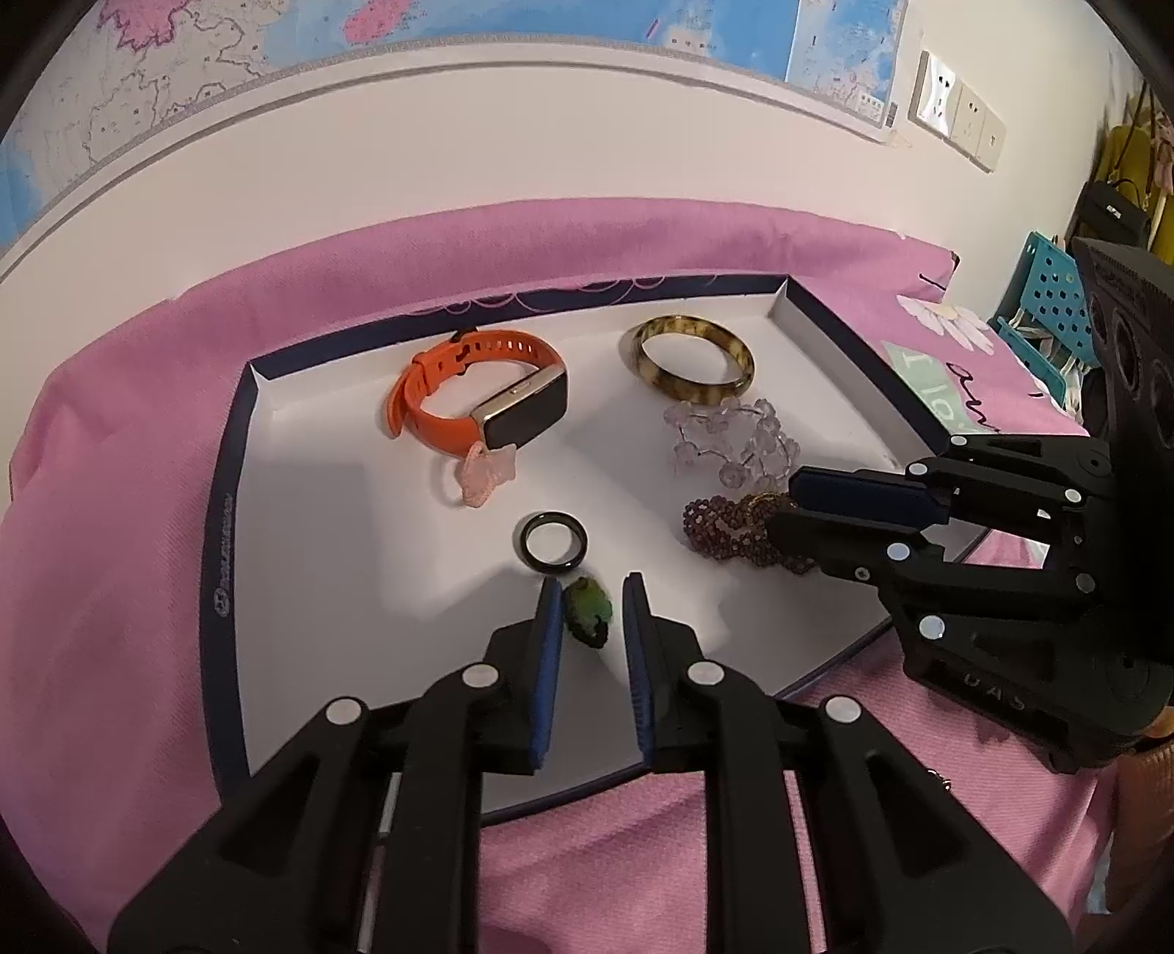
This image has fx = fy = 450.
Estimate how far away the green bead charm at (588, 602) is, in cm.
13.5
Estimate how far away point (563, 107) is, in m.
0.21
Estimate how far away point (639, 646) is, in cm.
9.0
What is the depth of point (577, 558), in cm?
14.5
